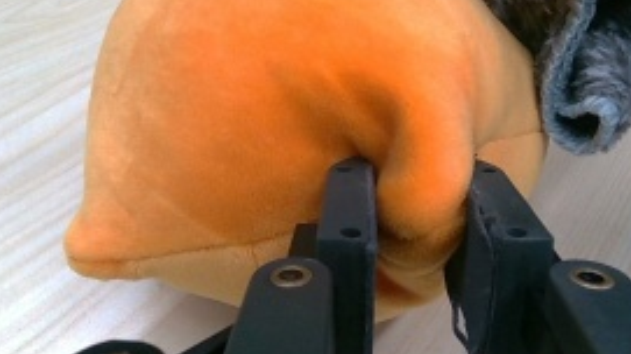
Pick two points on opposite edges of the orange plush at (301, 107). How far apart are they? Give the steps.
Real size: about 10.6 cm
Edge pixels: (95, 71), (543, 150)
Size in the image = sqrt((543 - 95)^2 + (150 - 71)^2) = 455 px
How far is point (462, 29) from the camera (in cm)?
9.4
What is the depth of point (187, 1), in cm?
9.5
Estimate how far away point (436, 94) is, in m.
0.09
